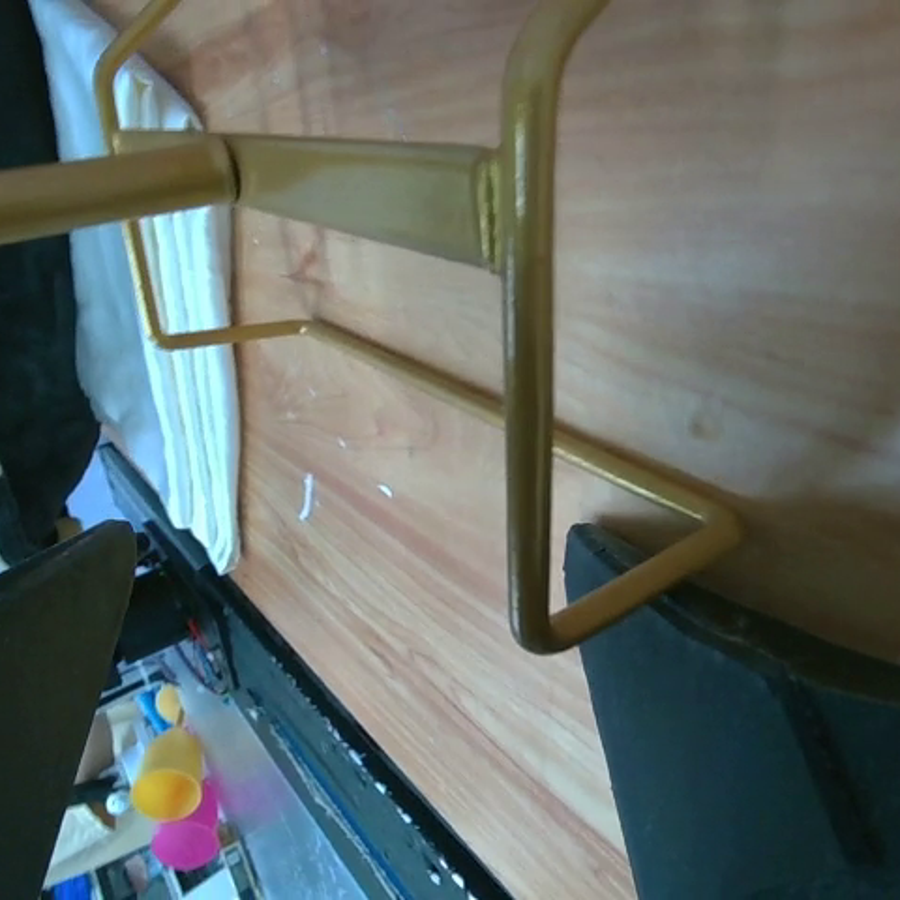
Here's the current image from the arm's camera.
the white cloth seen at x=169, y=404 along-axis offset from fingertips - 0.149 meters.
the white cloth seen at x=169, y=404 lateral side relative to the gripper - Left.
